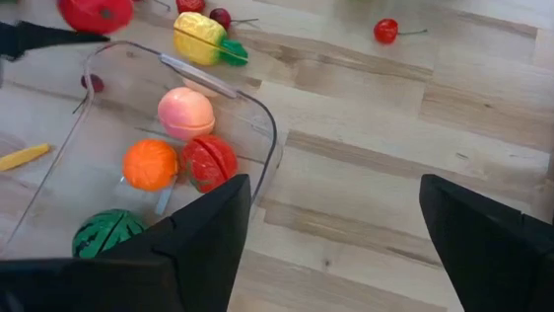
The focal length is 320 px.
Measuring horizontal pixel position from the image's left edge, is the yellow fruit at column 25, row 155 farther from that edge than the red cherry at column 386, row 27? no
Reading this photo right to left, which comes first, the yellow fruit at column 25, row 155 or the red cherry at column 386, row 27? the red cherry
